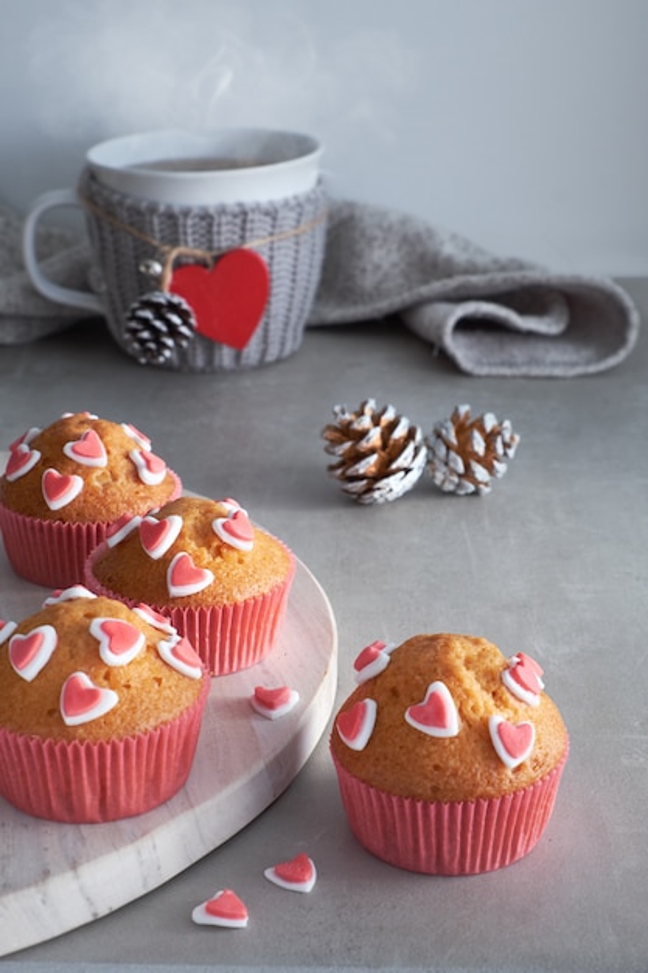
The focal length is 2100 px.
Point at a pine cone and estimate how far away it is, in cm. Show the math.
Pixel: (375, 453)
Edges: (333, 412), (411, 487)
Size in the image = √((411 − 333)² + (487 − 412)²) = 108 px
Real size ≈ 4.0 cm
Distance = focal length × real size / size in the image = 2100 × 4.0 / 108 = 77.8 cm
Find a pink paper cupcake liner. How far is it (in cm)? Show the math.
Pixel: (448, 826)
Edges: (351, 826), (544, 826)
Size in the image = 544 − 351 = 193 px
Real size ≈ 5.4 cm
Distance = focal length × real size / size in the image = 2100 × 5.4 / 193 = 58.8 cm
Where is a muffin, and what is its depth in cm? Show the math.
Pixel: (449, 756)
Edges: (421, 634), (474, 871)
Size in the image = √((474 − 421)² + (871 − 634)²) = 243 px
Real size ≈ 6.7 cm
Distance = focal length × real size / size in the image = 2100 × 6.7 / 243 = 57.9 cm
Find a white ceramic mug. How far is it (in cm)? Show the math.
Pixel: (198, 195)
Edges: (24, 247), (322, 191)
Size in the image = √((322 − 24)² + (247 − 191)²) = 303 px
Real size ≈ 12.7 cm
Distance = focal length × real size / size in the image = 2100 × 12.7 / 303 = 88.0 cm
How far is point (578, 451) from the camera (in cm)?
83.2
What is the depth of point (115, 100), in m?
0.968
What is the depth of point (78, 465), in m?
0.689
